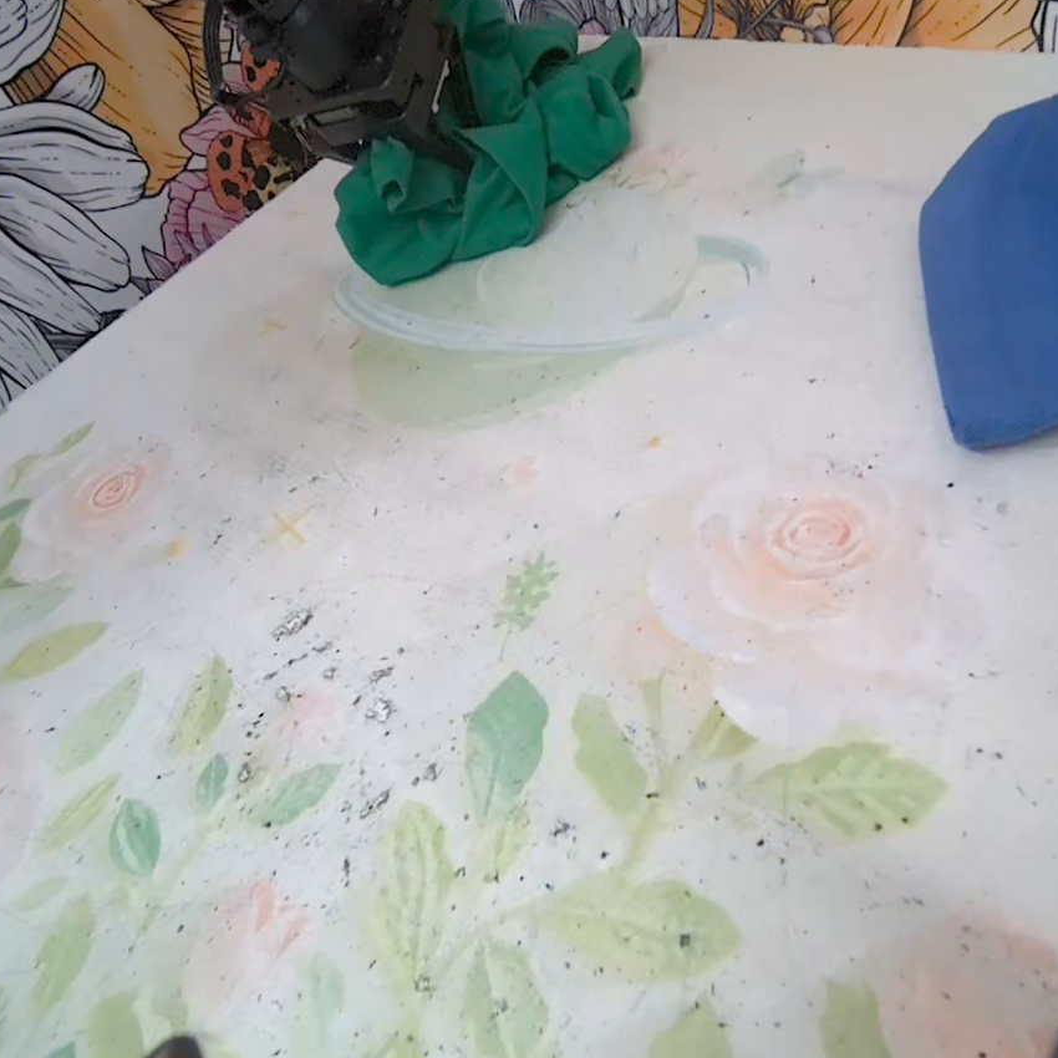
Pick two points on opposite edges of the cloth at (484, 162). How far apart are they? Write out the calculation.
Physical span: about 16.2 cm
Edges: (432, 272), (552, 20)
Apparent span = sqrt((552 - 432)^2 + (272 - 20)^2) = 279 px
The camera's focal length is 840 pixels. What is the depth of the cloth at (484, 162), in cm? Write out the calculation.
Depth = focal length * physical span / apparent span = 840 * 16.2 / 279 = 48.8 cm
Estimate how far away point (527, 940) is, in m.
0.246
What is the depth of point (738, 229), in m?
0.428
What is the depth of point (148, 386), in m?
0.514
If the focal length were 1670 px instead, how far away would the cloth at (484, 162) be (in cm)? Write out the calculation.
Depth = focal length * physical span / apparent span = 1670 * 16.2 / 279 = 97.0 cm
